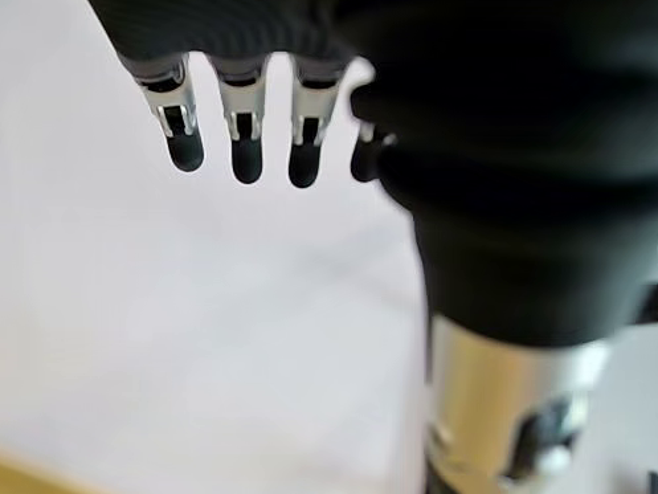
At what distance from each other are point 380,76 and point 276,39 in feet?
0.096

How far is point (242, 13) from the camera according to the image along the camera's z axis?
7.4 centimetres

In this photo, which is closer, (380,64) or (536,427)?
(380,64)

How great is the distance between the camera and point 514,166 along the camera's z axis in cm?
5.5

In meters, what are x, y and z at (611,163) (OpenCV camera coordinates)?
(0.034, -0.010, 0.051)

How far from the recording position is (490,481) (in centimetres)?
10.1

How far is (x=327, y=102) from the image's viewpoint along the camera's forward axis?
0.498 ft

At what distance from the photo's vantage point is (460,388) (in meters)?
0.083

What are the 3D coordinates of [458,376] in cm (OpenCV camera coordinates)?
(2.5, 2.5, 8.1)

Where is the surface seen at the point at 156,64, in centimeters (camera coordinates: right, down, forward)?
(-4.5, -4.8, 10.6)

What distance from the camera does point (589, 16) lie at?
4.4 centimetres

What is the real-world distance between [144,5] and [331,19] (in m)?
0.039

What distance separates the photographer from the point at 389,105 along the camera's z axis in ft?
0.202

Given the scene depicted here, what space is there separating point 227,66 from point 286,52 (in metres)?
0.022

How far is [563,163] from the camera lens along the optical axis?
0.169 ft

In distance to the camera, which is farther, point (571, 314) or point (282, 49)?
point (282, 49)

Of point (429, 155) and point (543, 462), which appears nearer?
point (429, 155)

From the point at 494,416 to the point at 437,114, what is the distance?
62mm

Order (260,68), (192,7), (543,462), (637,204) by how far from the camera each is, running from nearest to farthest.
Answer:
(637,204)
(192,7)
(543,462)
(260,68)

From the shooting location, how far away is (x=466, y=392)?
8.3 cm

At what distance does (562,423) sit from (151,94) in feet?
0.515

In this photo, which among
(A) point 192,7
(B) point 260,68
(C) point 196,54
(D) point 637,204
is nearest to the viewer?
(D) point 637,204
